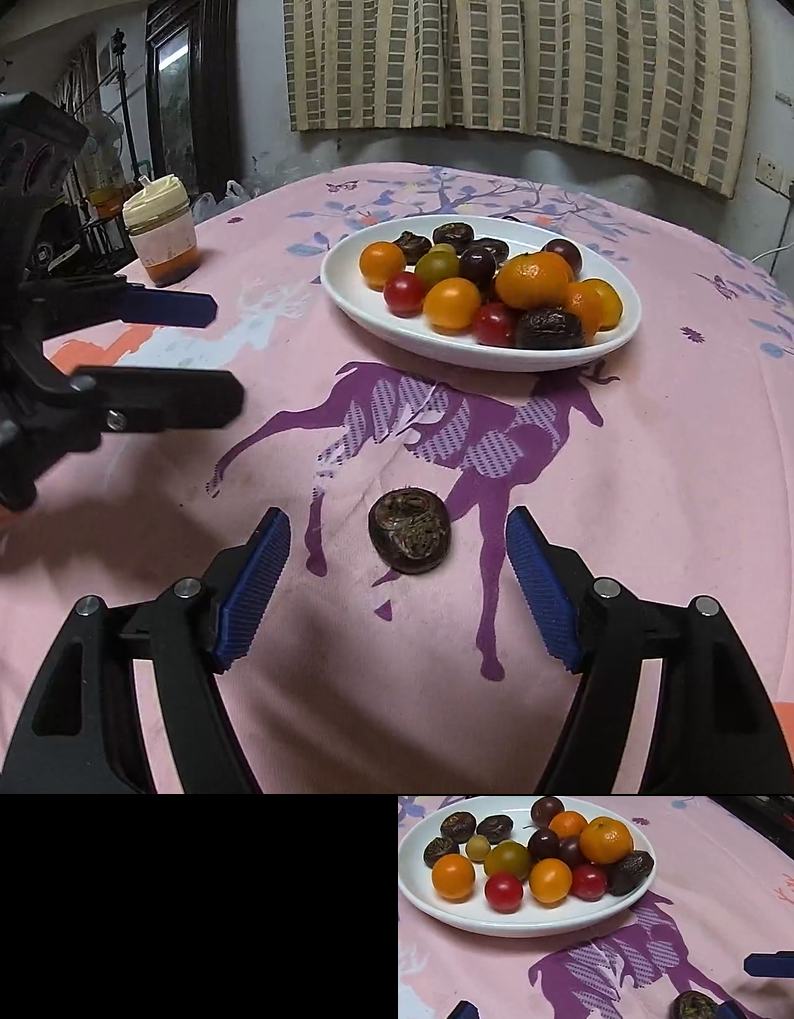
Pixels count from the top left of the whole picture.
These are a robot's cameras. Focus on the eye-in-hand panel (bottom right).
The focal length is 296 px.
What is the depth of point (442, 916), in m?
0.178
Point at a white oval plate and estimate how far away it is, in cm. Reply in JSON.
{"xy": [447, 915], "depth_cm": 17.8}
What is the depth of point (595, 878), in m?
0.243
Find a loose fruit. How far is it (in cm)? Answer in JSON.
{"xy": [692, 1013], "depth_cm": 18.0}
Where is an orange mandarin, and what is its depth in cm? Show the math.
Pixel: (606, 840)
Edge pixels: (582, 854), (627, 827)
Apparent size = sqrt((627 - 582)**2 + (854 - 827)**2) = 52 px
Actual size ~ 4.4 cm
Depth = focal length * actual size / apparent size = 296 * 4.4 / 52 = 25.0 cm
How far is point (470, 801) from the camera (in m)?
0.322
